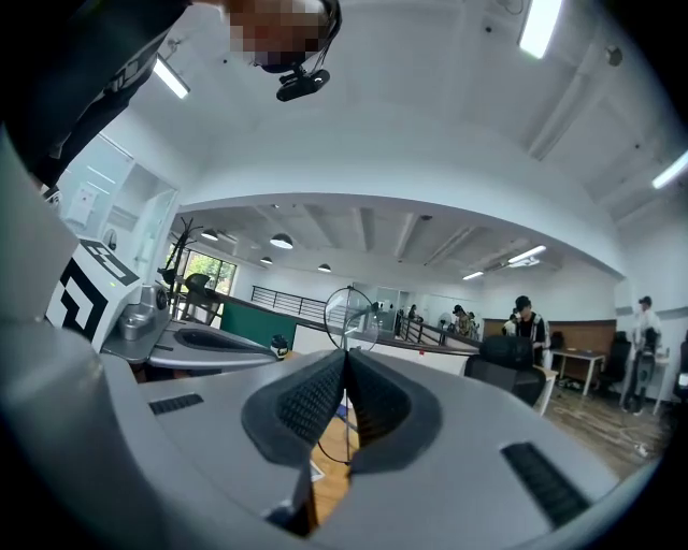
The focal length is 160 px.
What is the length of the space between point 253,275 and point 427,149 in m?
7.21

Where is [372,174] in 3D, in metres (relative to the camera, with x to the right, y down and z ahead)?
(0.250, -0.897, 1.353)

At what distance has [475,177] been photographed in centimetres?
118.2

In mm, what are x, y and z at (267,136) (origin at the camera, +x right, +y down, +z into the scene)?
(-1116, -1924, 1779)

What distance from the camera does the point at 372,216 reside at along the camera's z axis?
4169 millimetres

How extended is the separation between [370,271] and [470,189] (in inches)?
199.71

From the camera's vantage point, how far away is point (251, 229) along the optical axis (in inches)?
205.91

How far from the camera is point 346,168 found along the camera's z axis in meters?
1.42

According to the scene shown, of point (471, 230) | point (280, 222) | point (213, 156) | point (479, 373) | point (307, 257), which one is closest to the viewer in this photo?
point (479, 373)

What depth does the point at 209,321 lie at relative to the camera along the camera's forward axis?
1.02m

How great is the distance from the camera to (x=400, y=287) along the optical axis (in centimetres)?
572.8

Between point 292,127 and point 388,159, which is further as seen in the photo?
point 292,127

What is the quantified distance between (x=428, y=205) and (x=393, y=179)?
382 millimetres

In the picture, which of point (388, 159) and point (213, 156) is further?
point (213, 156)

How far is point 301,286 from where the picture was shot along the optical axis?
21.757 feet

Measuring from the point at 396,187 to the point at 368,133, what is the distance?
877 mm

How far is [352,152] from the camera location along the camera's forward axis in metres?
1.47

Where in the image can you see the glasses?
(352,319)
